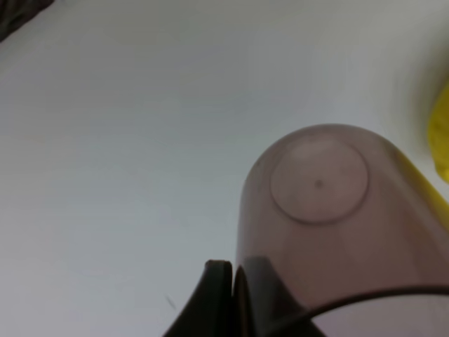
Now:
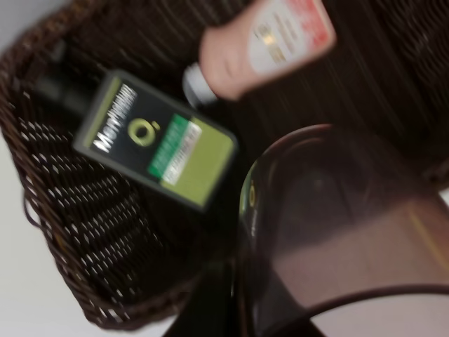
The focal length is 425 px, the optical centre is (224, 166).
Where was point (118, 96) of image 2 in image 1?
out of view
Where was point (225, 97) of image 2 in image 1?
out of view
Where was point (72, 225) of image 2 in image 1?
out of view
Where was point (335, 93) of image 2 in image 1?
out of view
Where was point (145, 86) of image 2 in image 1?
out of view
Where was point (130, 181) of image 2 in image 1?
out of view
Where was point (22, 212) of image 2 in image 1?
out of view
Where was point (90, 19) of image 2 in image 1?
out of view
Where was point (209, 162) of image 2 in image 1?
out of view
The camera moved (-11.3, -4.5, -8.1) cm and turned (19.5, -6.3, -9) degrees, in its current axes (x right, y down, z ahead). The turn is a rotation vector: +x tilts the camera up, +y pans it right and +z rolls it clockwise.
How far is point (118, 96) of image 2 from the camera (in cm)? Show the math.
Same point in image 1: out of view, so can't triangulate
Depth ≈ 28.0 cm
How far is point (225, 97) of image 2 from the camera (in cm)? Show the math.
Same point in image 1: out of view, so can't triangulate
Depth ≈ 32.2 cm
